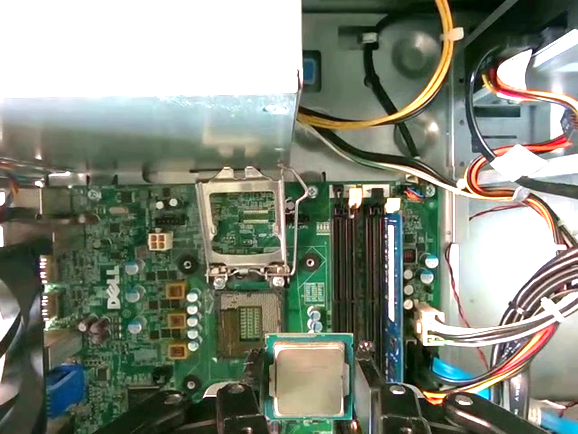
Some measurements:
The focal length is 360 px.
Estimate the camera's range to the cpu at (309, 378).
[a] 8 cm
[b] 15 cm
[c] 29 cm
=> b
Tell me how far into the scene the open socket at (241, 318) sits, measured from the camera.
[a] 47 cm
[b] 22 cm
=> b
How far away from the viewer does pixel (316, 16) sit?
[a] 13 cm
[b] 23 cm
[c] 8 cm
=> b
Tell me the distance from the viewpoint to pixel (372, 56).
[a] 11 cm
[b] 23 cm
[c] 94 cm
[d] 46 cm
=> b
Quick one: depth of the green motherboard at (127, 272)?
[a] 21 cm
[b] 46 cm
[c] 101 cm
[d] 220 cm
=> a
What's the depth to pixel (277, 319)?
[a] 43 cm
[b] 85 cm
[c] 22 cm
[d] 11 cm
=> c
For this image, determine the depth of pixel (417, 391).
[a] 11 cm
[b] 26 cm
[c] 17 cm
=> a
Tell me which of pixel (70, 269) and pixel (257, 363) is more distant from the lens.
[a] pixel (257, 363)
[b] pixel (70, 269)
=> b
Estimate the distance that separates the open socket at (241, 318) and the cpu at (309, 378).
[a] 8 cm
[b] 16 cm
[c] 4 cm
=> a
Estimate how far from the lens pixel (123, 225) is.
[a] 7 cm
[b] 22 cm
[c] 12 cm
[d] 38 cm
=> b
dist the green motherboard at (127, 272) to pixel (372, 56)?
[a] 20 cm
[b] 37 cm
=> a
